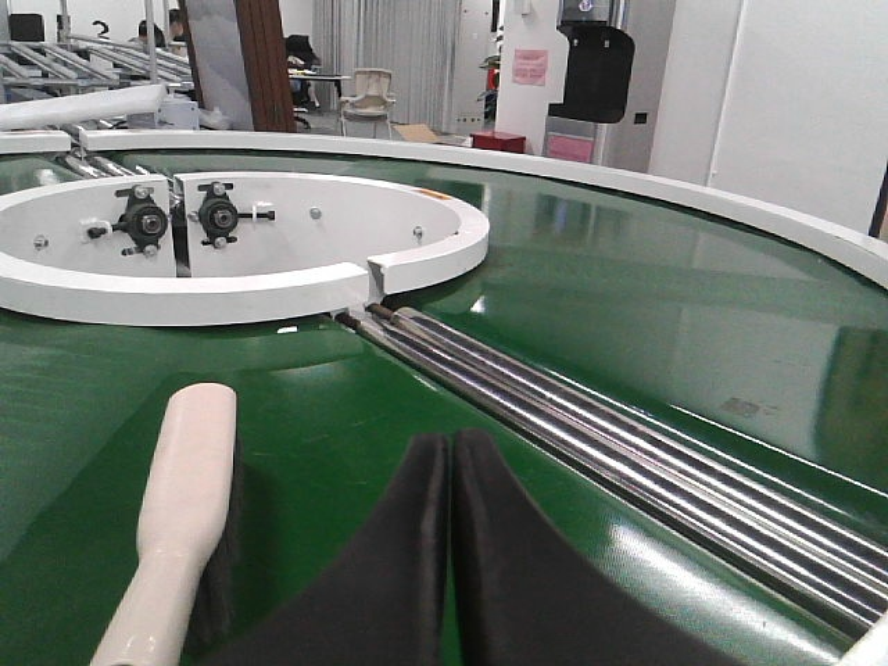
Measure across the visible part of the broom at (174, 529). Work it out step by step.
Actual size ≈ 3.7 cm
Endpoints: (138, 519), (218, 543)
Size in pixels = √((218 − 138)² + (543 − 519)²) = 84 px
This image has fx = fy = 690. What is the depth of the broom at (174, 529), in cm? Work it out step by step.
Depth = focal length × actual size ÷ size in pixels = 690 × 3.7 ÷ 84 = 30.4 cm
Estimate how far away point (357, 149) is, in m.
1.70
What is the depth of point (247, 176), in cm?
114.0
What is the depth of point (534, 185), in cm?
145.5
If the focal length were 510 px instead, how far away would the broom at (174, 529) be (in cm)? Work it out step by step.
Depth = focal length × actual size ÷ size in pixels = 510 × 3.7 ÷ 84 = 22.5 cm
